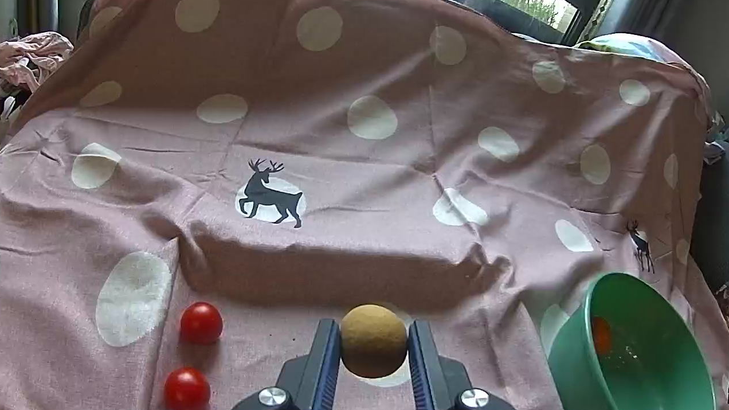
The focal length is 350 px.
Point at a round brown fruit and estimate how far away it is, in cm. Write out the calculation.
Pixel: (372, 329)
Endpoints: (373, 305), (373, 377)
Apparent size = 377 − 305 = 72 px
Actual size ≈ 2.5 cm
Depth = focal length × actual size / apparent size = 350 × 2.5 / 72 = 12.2 cm
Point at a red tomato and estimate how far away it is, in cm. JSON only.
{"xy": [200, 324], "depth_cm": 19.9}
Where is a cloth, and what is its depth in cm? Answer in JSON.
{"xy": [470, 168], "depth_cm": 44.1}
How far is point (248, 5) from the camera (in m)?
0.39
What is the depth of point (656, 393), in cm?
26.2
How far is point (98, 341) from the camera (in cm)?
16.6
